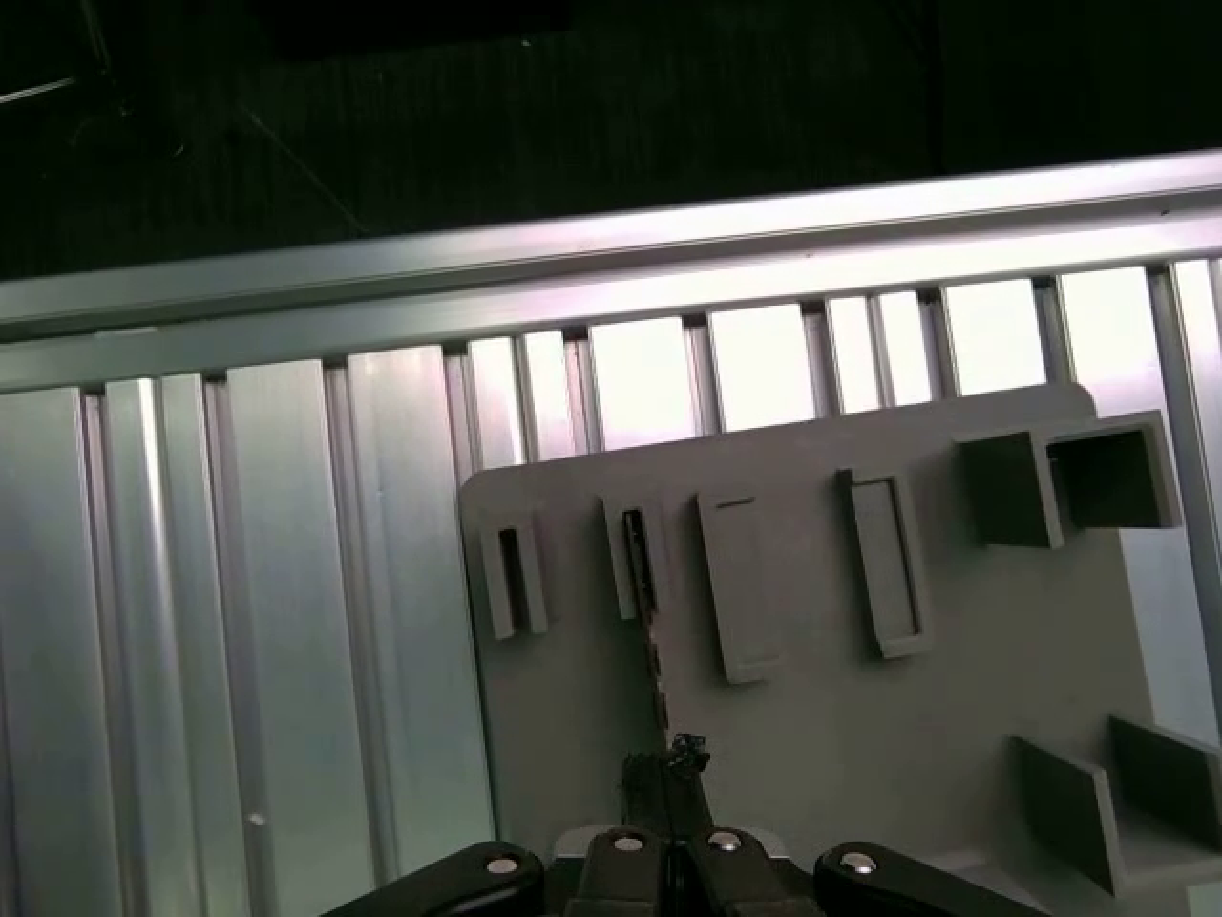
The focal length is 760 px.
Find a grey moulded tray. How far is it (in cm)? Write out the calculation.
Location: (884, 602)
Edge pixels: (485, 727), (1139, 647)
Apparent size = √((1139 - 485)² + (727 - 647)²) = 659 px
Physical size ≈ 21.1 cm
Distance = focal length · physical size / apparent size = 760 · 21.1 / 659 = 24.3 cm
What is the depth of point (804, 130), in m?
1.10
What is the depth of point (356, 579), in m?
0.24
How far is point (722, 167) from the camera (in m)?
1.09
